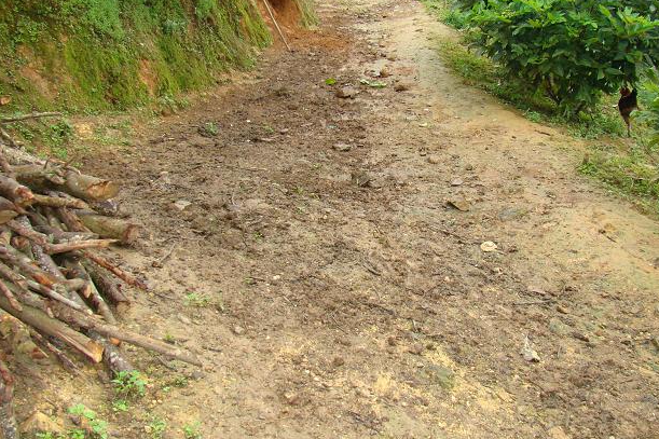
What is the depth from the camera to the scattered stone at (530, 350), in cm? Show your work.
Opposite edges: (523, 336), (538, 362)
Actual span across the line of sight ≈ 18.5 cm
Span in the image = √((538 - 523)² + (362 - 336)²) = 30 px
Focal length ≈ 640 px
Depth = focal length × actual span / span in the image = 640 × 18.5 / 30 = 394.7 cm
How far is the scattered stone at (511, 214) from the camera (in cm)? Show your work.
Opposite edges: (498, 215), (527, 210)
Actual span across the line of sight ≈ 26.5 cm
Span in the image = √((527 - 498)² + (215 - 210)²) = 29 px
Depth = focal length × actual span / span in the image = 640 × 26.5 / 29 = 584.8 cm
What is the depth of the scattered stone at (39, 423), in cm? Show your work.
Opposite edges: (20, 424), (62, 424)
Actual span across the line of sight ≈ 16.6 cm
Span in the image = 62 - 20 = 42 px
Depth = focal length × actual span / span in the image = 640 × 16.6 / 42 = 253.0 cm
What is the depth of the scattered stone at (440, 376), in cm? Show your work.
Opposite edges: (432, 366), (453, 386)
Actual span across the line of sight ≈ 16.8 cm
Span in the image = √((453 - 432)² + (386 - 366)²) = 29 px
Depth = focal length × actual span / span in the image = 640 × 16.8 / 29 = 370.8 cm
